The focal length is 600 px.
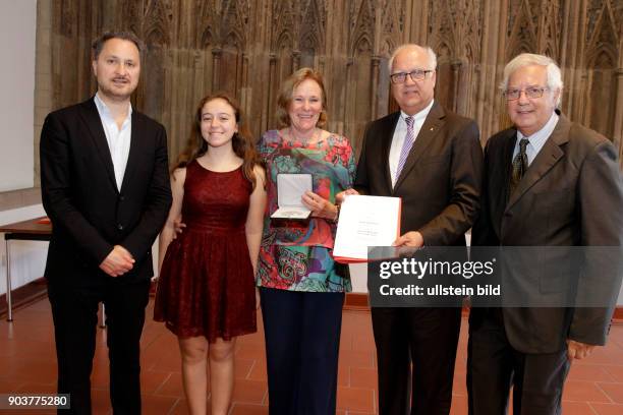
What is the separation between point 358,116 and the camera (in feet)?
20.1

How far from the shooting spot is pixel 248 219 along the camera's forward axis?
303cm

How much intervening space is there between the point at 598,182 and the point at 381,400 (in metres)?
1.44

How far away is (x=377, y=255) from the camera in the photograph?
2.49m

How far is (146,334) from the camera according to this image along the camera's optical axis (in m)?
4.93

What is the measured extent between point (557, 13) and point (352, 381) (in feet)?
13.7

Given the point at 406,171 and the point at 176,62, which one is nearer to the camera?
the point at 406,171

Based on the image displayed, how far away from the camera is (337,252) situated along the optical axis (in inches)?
99.1

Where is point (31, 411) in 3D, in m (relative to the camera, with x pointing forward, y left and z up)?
(3.44, 1.62, -1.18)

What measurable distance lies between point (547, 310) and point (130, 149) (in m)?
1.94

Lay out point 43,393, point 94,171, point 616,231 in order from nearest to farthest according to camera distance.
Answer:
point 616,231, point 94,171, point 43,393

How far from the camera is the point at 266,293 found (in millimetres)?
3027

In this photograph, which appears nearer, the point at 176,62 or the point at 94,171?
the point at 94,171

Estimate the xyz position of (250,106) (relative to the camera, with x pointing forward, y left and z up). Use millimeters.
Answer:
(6113, 622, 1039)

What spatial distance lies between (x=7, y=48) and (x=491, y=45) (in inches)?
182

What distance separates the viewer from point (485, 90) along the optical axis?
239 inches

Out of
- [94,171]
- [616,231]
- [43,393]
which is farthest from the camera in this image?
[43,393]

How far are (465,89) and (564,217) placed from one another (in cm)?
398

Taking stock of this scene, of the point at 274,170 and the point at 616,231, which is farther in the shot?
the point at 274,170

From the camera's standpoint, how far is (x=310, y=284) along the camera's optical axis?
2.93 metres

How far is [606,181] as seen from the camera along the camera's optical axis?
7.38 feet

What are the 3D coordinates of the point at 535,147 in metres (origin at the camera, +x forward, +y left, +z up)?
(2.44, -0.92, 0.24)

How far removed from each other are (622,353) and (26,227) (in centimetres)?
503
